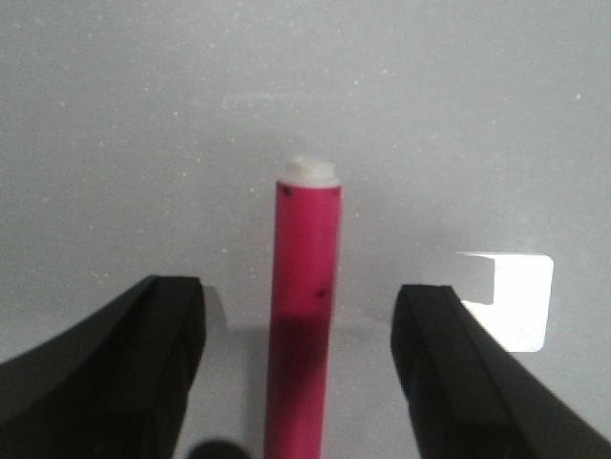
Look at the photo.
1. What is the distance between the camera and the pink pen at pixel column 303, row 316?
10.9 centimeters
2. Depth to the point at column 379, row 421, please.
12.9 centimeters
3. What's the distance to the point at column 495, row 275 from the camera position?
12.1 centimeters
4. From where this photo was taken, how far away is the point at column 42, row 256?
12.2 centimeters
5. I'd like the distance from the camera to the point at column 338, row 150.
11.6 centimeters
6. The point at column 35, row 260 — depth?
12.2 centimeters
